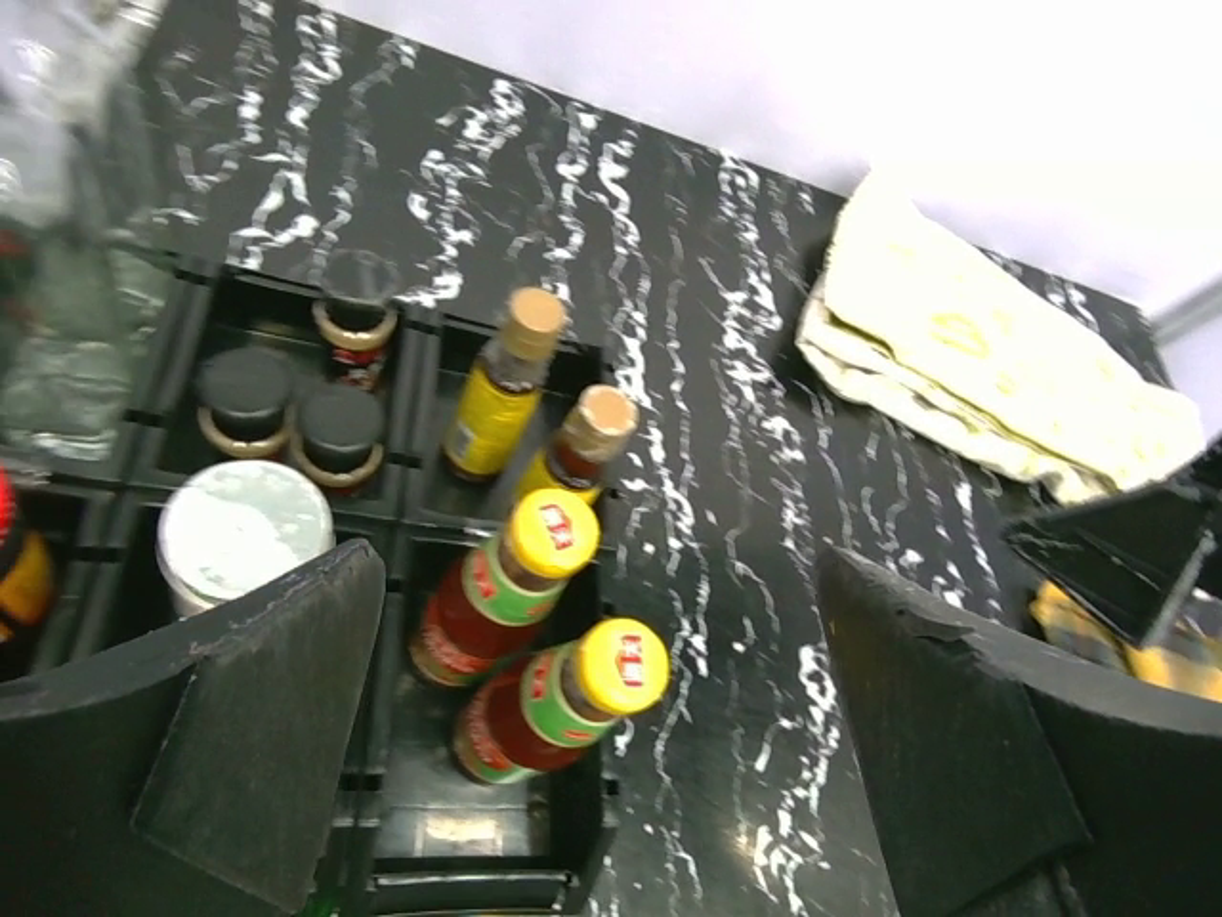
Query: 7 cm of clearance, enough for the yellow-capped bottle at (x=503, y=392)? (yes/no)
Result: Yes
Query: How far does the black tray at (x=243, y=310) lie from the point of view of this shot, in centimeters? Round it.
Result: About 46 cm
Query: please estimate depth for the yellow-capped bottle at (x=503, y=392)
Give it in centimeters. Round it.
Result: About 40 cm
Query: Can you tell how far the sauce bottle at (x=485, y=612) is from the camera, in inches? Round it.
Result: About 12 in
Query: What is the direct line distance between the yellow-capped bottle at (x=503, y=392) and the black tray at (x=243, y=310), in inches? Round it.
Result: About 7 in
